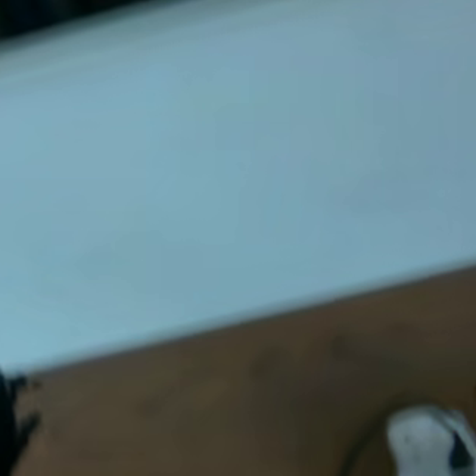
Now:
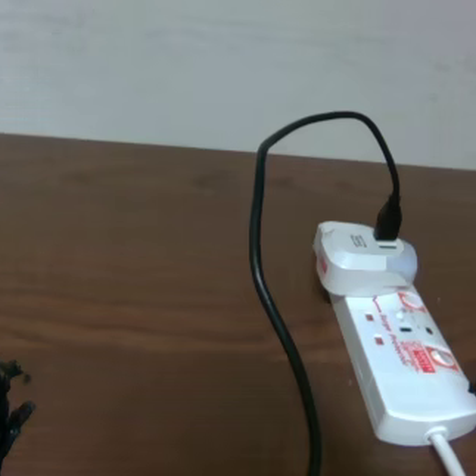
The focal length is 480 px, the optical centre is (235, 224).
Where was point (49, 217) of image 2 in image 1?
[127, 470]
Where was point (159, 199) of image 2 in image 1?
[220, 410]
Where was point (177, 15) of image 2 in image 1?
[181, 216]
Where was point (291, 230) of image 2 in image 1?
[354, 421]
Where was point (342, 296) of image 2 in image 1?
out of view
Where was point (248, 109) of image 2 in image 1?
[274, 266]
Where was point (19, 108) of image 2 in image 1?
[65, 330]
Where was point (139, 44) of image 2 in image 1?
[154, 250]
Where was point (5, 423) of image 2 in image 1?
on the gripper
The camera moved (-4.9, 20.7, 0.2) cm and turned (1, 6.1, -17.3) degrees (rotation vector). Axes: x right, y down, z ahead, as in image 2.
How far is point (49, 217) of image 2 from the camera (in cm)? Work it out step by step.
Match in image 1: (127, 470)
Lens distortion: small
Corrected for the turn = (127, 470) rotated by (-1, -6.1, 17.3) degrees = (-3, 437)
Disparity in y = 437 - 217 = 220 px
Pixels from centre = 437 - 224 = 213 px
Depth = (focal length · move down - pixels from centre · move ahead) / disparity = (480 · 20.7 - 213 · 0.2) / 220 = (9936 - 42.6) / 220 = 9893.4 / 220 = 45.0 cm
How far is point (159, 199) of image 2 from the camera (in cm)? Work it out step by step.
Match in image 1: (220, 410)
Lens distortion: small
Corrected for the turn = (220, 410) rotated by (-1, -6.1, 17.3) degrees = (112, 402)
Disparity in y = 402 - 199 = 203 px
Pixels from centre = 402 - 224 = 178 px
Depth = (focal length · move down - pixels from centre · move ahead) / disparity = (480 · 20.7 - 178 · 0.2) / 203 = (9936 - 35.6) / 203 = 9900.4 / 203 = 48.8 cm
